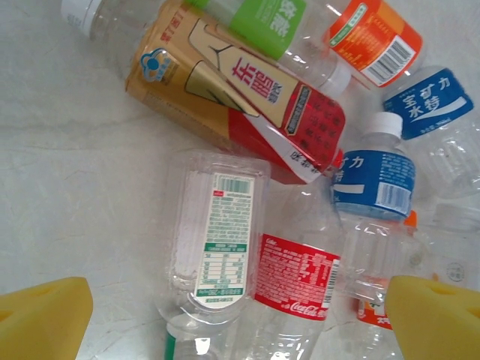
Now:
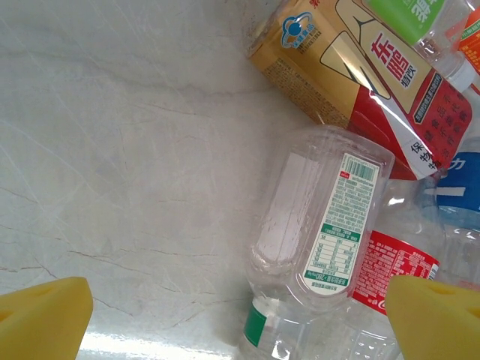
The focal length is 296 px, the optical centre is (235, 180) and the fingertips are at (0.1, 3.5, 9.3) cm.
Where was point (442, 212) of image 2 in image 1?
[343, 209]
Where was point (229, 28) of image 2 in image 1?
[107, 58]
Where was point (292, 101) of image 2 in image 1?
[178, 124]
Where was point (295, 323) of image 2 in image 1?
[204, 338]
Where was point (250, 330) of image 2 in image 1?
[166, 351]
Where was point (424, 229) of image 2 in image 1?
[324, 230]
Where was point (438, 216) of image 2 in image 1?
[336, 215]
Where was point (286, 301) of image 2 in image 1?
[186, 321]
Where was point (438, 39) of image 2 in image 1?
[306, 50]
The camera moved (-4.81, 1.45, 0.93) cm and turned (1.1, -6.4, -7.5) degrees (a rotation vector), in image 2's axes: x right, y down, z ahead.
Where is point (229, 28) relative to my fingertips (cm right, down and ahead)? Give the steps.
Same point in image 1: (107, 58)
Lens distortion: small
Without the rotation = (107, 58) rotated by (-1.1, 6.4, 7.5) degrees = (161, 56)
Shift in x = 161 - 229 = -68 px
Pixels from centre = 161 - 235 = -74 px
Depth = (focal length * move right - pixels from centre * move ahead) / shift = (296 * (-4.81) - (-74) * 0.93) / (-68) = (-1423.76 - (-68.82)) / (-68) = -1354.94 / (-68) = 19.9 cm
Right of the camera ~ -0.4 cm
Down from the camera ~ -10.4 cm
From the fingertips = (right, down, depth) - fingertips = (-0.4, -10.4, 19.9) - (0.1, 3.5, 9.3) = (-0.5, -13.9, 10.6) cm
Would closing now pinch that exact spot? no
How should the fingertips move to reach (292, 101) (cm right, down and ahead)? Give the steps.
Same point in image 1: (178, 124)
Lens distortion: small
Without the rotation = (178, 124) rotated by (-1.1, 6.4, 7.5) degrees = (219, 126)
Shift in x = 219 - 292 = -73 px
Pixels from centre = 219 - 235 = -16 px
Depth = (focal length * move right - pixels from centre * move ahead) / shift = (296 * (-4.81) - (-16) * 0.93) / (-73) = (-1423.76 - (-14.88)) / (-73) = -1408.88 / (-73) = 19.3 cm
Right of the camera = (x - centre x) * depth / focal length = (292 - 235) * 19.3 / 296 = 3.7 cm
Down from the camera = (y - centre y) * depth / focal length = (101 - 180) * 19.3 / 296 = -5.2 cm
From the fingertips = (right, down, depth) - fingertips = (3.7, -5.2, 19.3) - (0.1, 3.5, 9.3) = (3.6, -8.7, 10.0) cm
Would closing now pinch that exact spot? no
